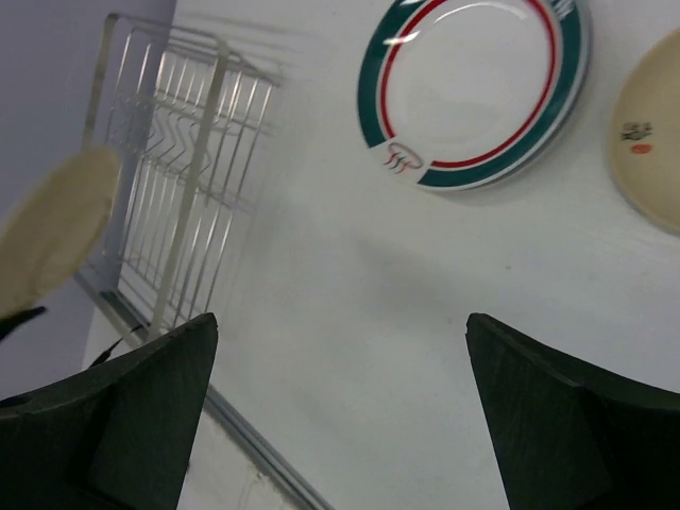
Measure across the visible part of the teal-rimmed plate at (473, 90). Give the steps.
Real span ≈ 19.5 cm
Edges: (357, 95), (577, 95)
Span in the image = 577 - 357 = 220 px
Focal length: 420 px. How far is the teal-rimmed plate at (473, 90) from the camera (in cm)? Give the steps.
Depth = focal length * real span / span in the image = 420 * 19.5 / 220 = 37.2 cm
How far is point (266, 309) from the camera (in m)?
0.548
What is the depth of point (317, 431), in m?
0.493
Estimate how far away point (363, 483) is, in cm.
45.1
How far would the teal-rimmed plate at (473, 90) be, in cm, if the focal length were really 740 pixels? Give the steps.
Depth = focal length * real span / span in the image = 740 * 19.5 / 220 = 65.6 cm
